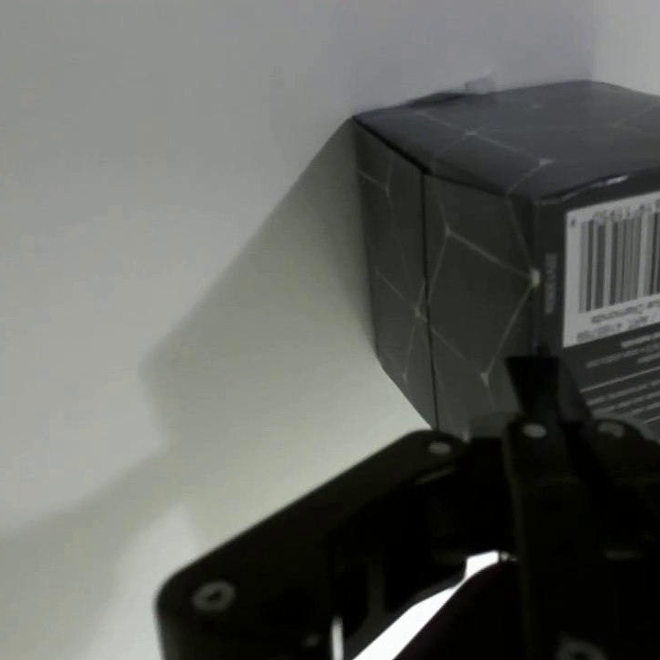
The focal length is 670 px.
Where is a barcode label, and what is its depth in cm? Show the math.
Pixel: (632, 235)
Edges: (631, 329), (633, 197)
Apparent span = sqrt((633 - 631)^2 + (329 - 197)^2) = 132 px
Real span ≈ 3.5 cm
Distance = focal length * real span / apparent span = 670 * 3.5 / 132 = 17.8 cm
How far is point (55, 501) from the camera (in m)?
0.273
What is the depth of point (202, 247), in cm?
25.6
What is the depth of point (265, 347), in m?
0.282
